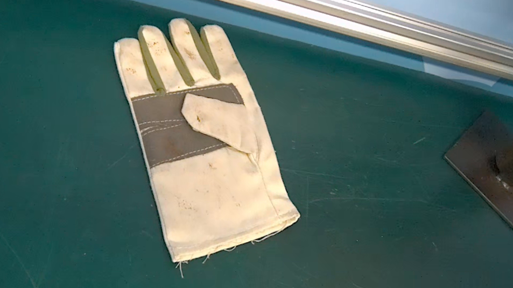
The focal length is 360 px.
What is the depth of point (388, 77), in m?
0.479
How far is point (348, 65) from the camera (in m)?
0.471
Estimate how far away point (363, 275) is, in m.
0.334
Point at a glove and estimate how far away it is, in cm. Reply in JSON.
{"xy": [211, 162], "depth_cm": 34.7}
